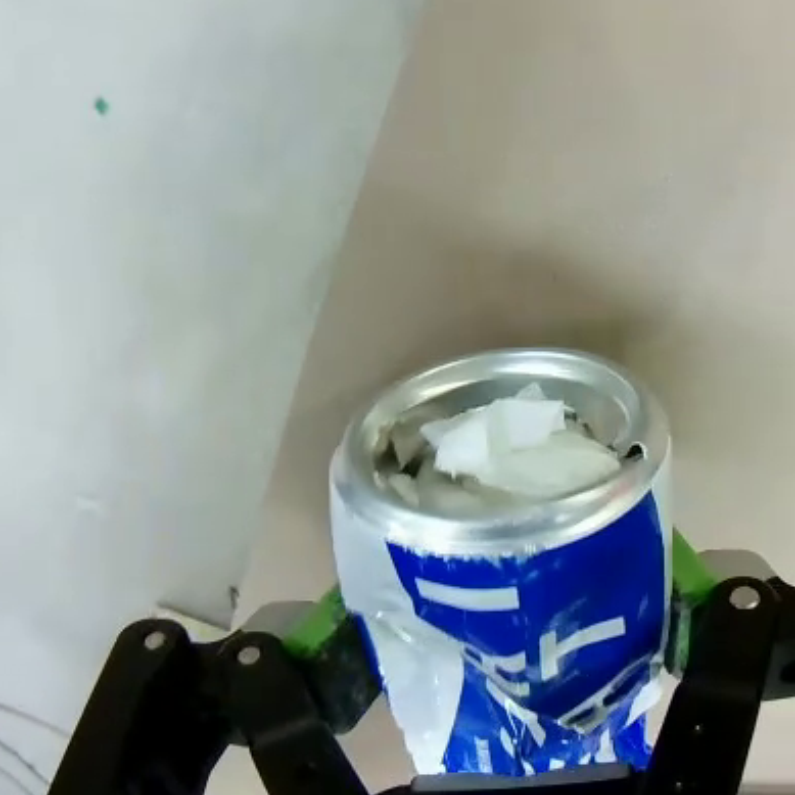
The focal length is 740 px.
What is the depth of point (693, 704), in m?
0.081
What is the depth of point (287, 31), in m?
0.912
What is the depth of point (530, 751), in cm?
11.1
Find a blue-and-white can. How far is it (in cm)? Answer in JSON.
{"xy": [513, 622], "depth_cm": 10.3}
